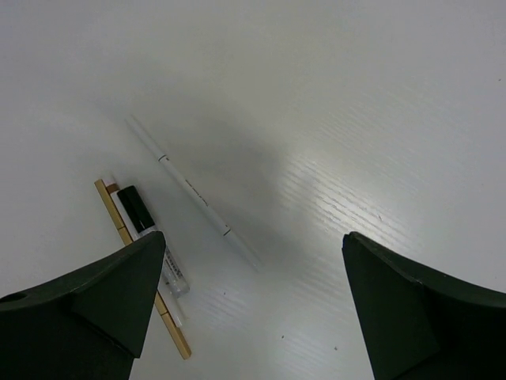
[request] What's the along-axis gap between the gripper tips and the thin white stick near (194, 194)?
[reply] 7.2 centimetres
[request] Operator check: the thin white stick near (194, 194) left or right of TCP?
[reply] left
